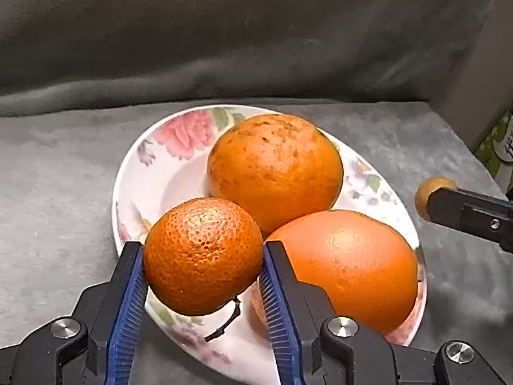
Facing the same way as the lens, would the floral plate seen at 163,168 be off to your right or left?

left

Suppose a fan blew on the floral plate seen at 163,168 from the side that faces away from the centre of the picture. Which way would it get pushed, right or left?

right

